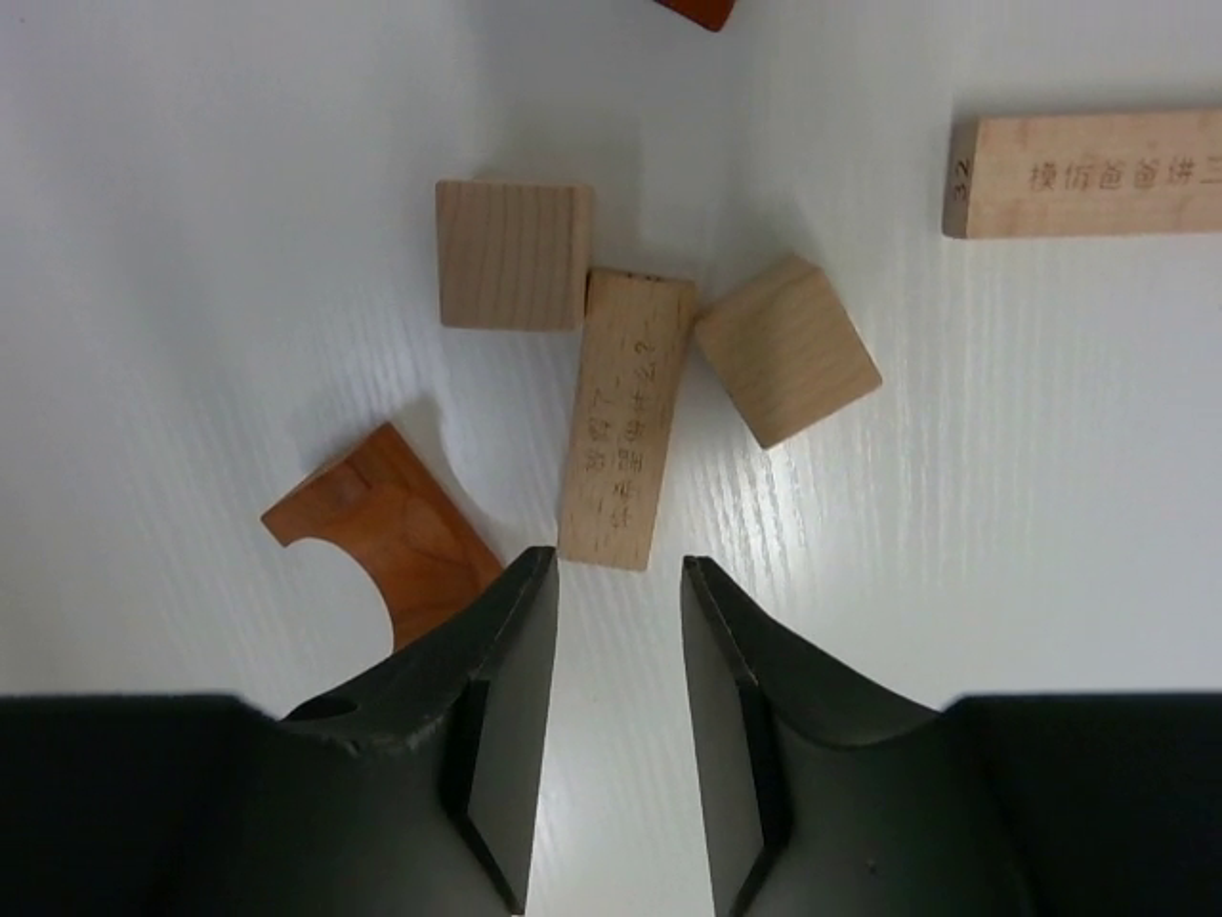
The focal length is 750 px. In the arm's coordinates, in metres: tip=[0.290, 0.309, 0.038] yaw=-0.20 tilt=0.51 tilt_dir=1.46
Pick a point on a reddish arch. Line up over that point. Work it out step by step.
Reddish arch: at (388, 532)
Where the gripper would land: (621, 493)
Gap right in the image ≈ -0.063 m
Gap up in the image ≈ -0.013 m
Image right, in the arm's axes = (cos(yaw), sin(yaw)) = (cos(-0.20), sin(-0.20)) = (0.980, -0.199)
Image up, in the arm's axes = (-sin(yaw), cos(yaw)) = (0.199, 0.980)
Move = gap right × image right + gap up × image up = -0.063 × (0.980, -0.199) + (-0.013) × (0.199, 0.980) = (-0.064, 0.000) m
New position = tip + move = (0.290, 0.309) + (-0.064, 0.000) = (0.226, 0.309) m
Distance to move = √((-0.064)² + 0.000²) = 0.064 m
Lined up before the move (within 0.02 m)? 0.064 ≥ 0.02, so no
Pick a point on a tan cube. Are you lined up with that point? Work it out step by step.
Tan cube: at (512, 253)
Where the gripper would land: (621, 493)
Gap right in the image ≈ -0.023 m
Gap up in the image ≈ 0.061 m
Image right, in the arm's axes = (cos(yaw), sin(yaw)) = (cos(-0.20), sin(-0.20)) = (0.980, -0.199)
Image up, in the arm's axes = (-sin(yaw), cos(yaw)) = (0.199, 0.980)
Move = gap right × image right + gap up × image up = -0.023 × (0.980, -0.199) + 0.061 × (0.199, 0.980) = (-0.010, 0.064) m
New position = tip + move = (0.290, 0.309) + (-0.010, 0.064) = (0.280, 0.373) m
Distance to move = √((-0.010)² + 0.064²) = 0.065 m
Lined up (within 0.02 m)? 0.065 ≥ 0.02, so no
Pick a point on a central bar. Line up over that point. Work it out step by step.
Central bar: at (627, 419)
Where the gripper would land: (621, 493)
Gap right in the image ≈ 0.001 m
Gap up in the image ≈ 0.020 m
Image right, in the arm's axes = (cos(yaw), sin(yaw)) = (cos(-0.20), sin(-0.20)) = (0.980, -0.199)
Image up, in the arm's axes = (-sin(yaw), cos(yaw)) = (0.199, 0.980)
Move = gap right × image right + gap up × image up = 0.001 × (0.980, -0.199) + 0.020 × (0.199, 0.980) = (0.005, 0.019) m
New position = tip + move = (0.290, 0.309) + (0.005, 0.019) = (0.295, 0.328) m
Distance to move = √(0.005² + 0.019²) = 0.01965 m
Lined up before the move (within 0.02 m)? 0.01965 < 0.02, so yes
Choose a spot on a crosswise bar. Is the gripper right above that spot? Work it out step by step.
Crosswise bar: at (1079, 172)
Where the gripper would land: (621, 493)
Gap right in the image ≈ 0.098 m
Gap up in the image ≈ 0.077 m
Image right, in the arm's axes = (cos(yaw), sin(yaw)) = (cos(-0.20), sin(-0.20)) = (0.980, -0.199)
Image up, in the arm's axes = (-sin(yaw), cos(yaw)) = (0.199, 0.980)
Move = gap right × image right + gap up × image up = 0.098 × (0.980, -0.199) + 0.077 × (0.199, 0.980) = (0.111, 0.056) m
New position = tip + move = (0.290, 0.309) + (0.111, 0.056) = (0.401, 0.365) m
Distance to move = √(0.111² + 0.056²) = 0.124 m
Lined up (within 0.02 m)? 0.124 ≥ 0.02, so no
